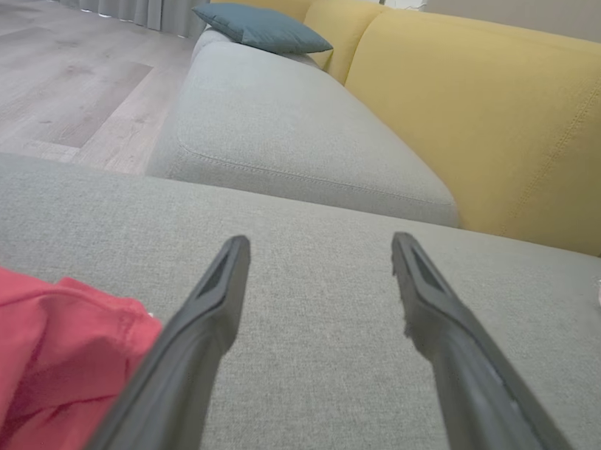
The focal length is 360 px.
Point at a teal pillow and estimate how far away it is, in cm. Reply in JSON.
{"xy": [263, 29], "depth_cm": 147.2}
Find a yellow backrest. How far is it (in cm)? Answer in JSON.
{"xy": [540, 116], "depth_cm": 61.6}
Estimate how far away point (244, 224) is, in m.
0.329
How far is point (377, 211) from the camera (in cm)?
61.8
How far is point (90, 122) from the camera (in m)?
1.216
